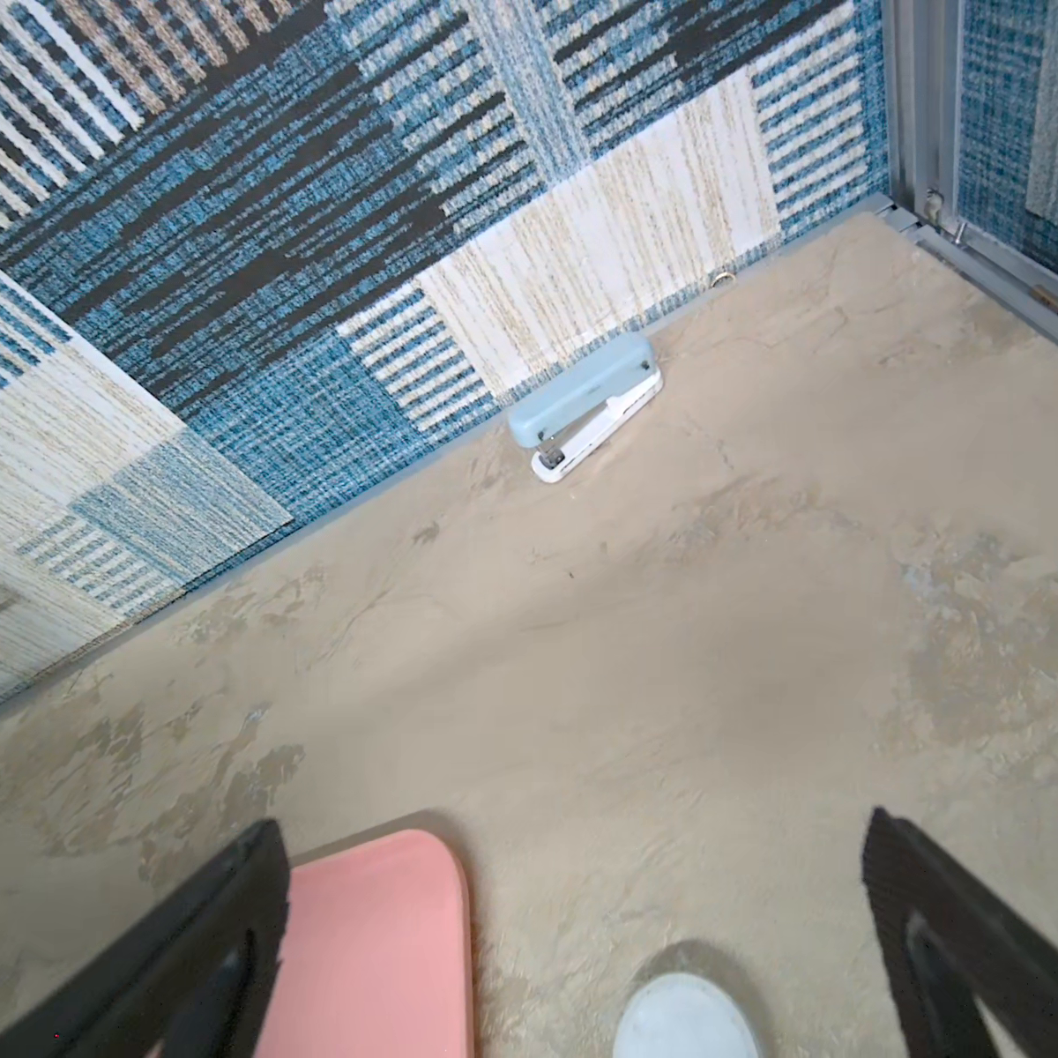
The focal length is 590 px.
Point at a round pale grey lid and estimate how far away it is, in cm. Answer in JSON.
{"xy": [689, 1016], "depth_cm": 21.4}
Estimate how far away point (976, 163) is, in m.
0.398
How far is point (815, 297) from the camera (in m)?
0.399
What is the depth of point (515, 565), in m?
0.384
